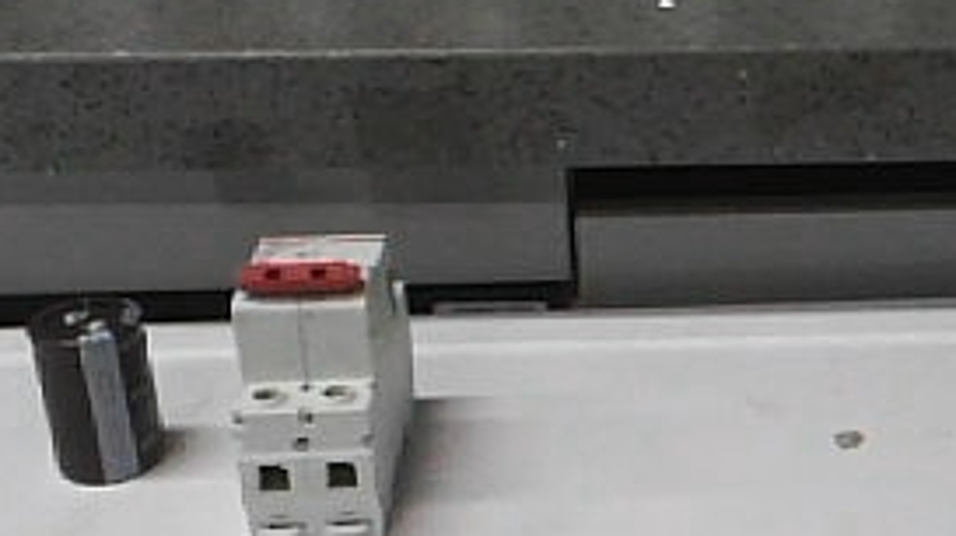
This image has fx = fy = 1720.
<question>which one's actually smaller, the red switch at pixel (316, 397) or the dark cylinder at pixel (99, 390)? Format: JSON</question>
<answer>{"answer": "dark cylinder"}</answer>
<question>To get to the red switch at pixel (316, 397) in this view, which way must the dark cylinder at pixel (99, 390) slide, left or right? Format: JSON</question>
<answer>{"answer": "right"}</answer>
